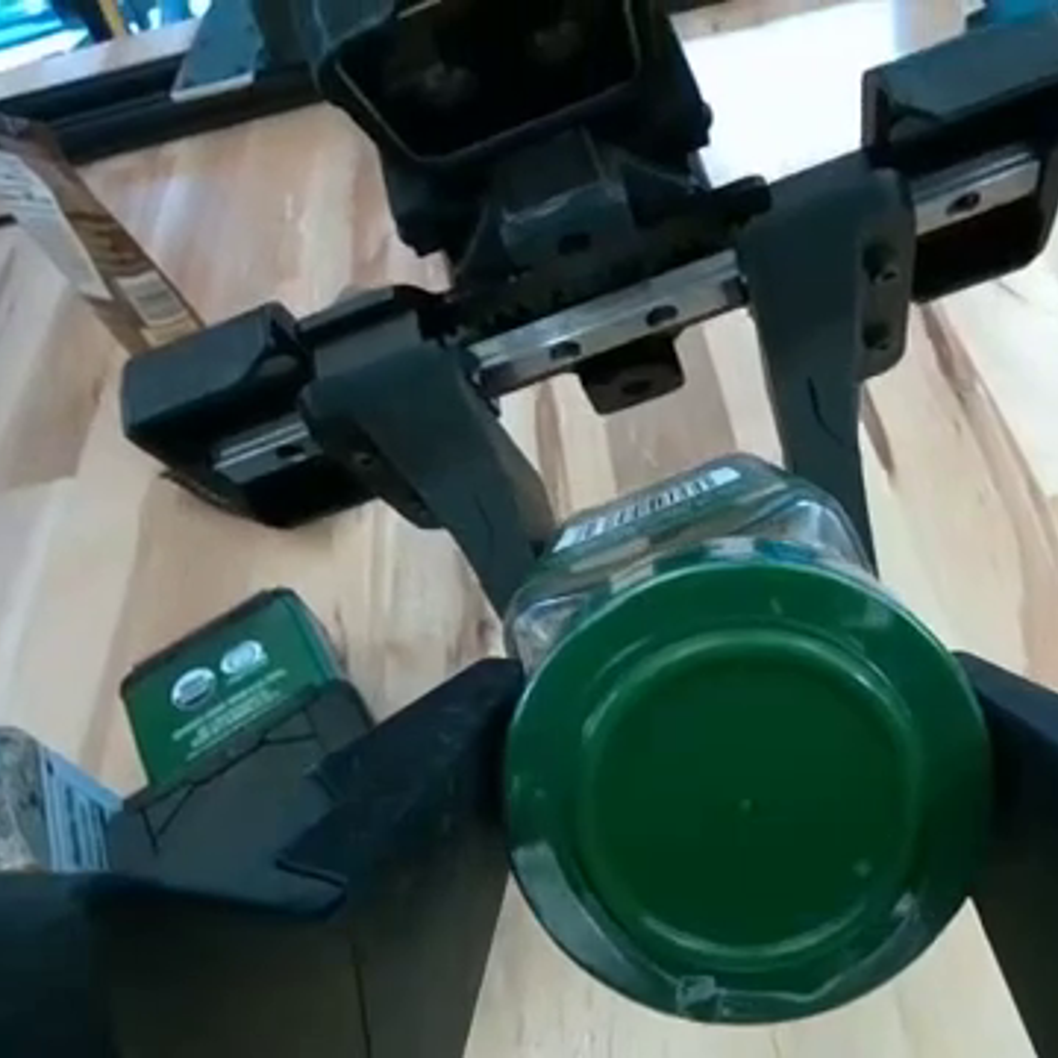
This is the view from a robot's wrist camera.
Planning a pinch grasp on the green lid: how wide is it, in inches?
=> 1.7 inches or so.
What is the distance between the camera and the green lid, in inches?
=> The camera is 3.3 inches from the green lid.
